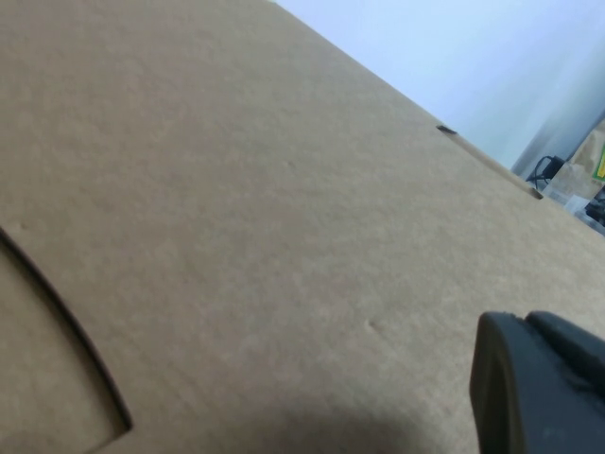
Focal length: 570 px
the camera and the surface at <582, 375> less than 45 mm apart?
No
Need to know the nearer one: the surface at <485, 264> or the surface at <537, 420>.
The surface at <537, 420>
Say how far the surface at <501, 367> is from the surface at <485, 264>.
121 mm
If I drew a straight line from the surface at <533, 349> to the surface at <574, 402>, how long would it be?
16 mm
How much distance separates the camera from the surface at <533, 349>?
97 mm
